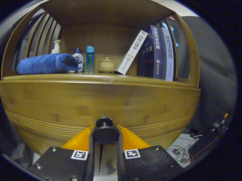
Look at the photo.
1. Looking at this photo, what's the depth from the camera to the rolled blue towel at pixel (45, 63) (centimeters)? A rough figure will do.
15
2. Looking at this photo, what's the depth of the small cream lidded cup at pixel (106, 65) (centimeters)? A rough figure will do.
37
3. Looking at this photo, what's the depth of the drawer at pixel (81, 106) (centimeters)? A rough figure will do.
12
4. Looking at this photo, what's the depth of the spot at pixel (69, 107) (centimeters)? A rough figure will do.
12
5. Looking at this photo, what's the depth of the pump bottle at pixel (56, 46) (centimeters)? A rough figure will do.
29
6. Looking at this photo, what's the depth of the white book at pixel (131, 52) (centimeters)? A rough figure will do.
32
